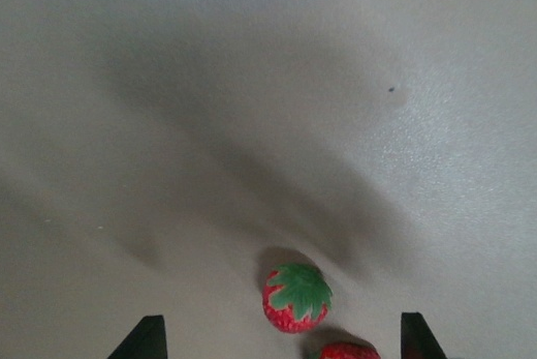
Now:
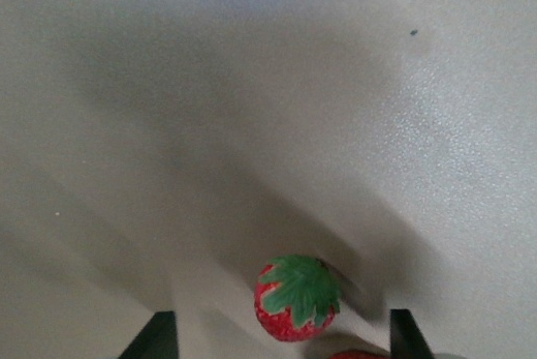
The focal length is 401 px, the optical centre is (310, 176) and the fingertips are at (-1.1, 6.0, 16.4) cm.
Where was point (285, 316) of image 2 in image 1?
[288, 312]
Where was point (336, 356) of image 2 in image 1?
[327, 346]
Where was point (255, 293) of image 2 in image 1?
[263, 293]
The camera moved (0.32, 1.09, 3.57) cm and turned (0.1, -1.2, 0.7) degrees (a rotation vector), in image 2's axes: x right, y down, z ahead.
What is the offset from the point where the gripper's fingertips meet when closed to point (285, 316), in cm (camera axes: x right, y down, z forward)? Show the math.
In image 1: (288, 312)
Lens distortion: small
With the camera's turn undone = (288, 312) rotated by (-0.1, 1.2, -0.7) degrees = (298, 313)
Parallax in x = 298 - 285 = 13 px
Pixels from centre = 298 - 310 = -12 px
Depth = (focal length · move right - pixels from centre · move ahead) / parallax = (401 · 0.32 - (-12) · 3.57) / 13 = (128.32 - (-42.84)) / 13 = 171.16 / 13 = 13.2 cm
Right of the camera = (x - centre x) · depth / focal length = (285 - 310) · 13.2 / 401 = -0.8 cm
Down from the camera = (y - centre y) · depth / focal length = (316 - 176) · 13.2 / 401 = 4.6 cm
Offset = (right, down, depth) - fingertips = (-0.8, 4.6, 13.2) - (-1.1, 6.0, 16.4) = (0.3, -1.4, -3.2) cm
Between the fingers? maybe
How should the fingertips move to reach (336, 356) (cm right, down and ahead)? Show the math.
In image 1: (327, 346)
Lens distortion: small
With the camera's turn undone = (327, 346) rotated by (-0.1, 1.2, -0.7) degrees = (338, 347)
Parallax in y = 347 - 356 = -9 px, too small to triangulate
Depth ≈ 15.7 cm
Right of the camera = (x - centre x) · depth / focal length = (336 - 310) · 15.7 / 401 = 1.0 cm
Down from the camera = (y - centre y) · depth / focal length = (356 - 176) · 15.7 / 401 = 7.0 cm
Offset = (right, down, depth) - fingertips = (1.0, 7.0, 15.7) - (-1.1, 6.0, 16.4) = (2.1, 1.0, -0.7) cm
Between the fingers? maybe
